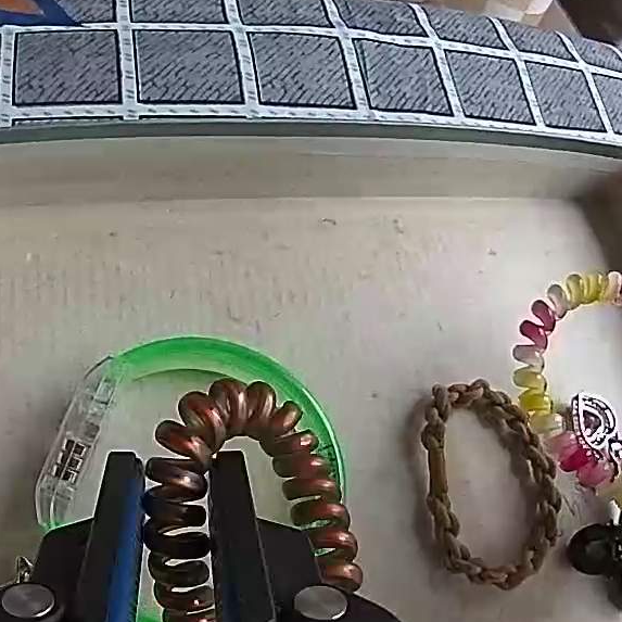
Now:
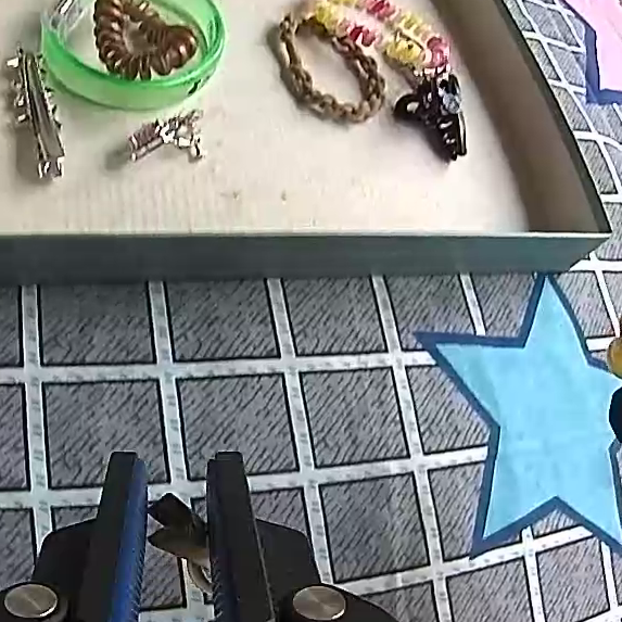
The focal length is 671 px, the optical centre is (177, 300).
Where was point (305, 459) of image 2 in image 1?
out of view
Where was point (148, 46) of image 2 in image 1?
hidden
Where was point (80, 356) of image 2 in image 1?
out of view
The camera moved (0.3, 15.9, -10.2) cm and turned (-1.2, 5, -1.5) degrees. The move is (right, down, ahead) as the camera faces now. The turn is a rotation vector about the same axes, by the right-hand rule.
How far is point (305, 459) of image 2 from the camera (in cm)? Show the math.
Same point in image 1: out of view, so can't triangulate
Depth by eye ≈ 21.4 cm
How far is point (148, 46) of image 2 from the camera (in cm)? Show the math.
Same point in image 1: hidden, so can't triangulate
Depth by eye ≈ 24.3 cm
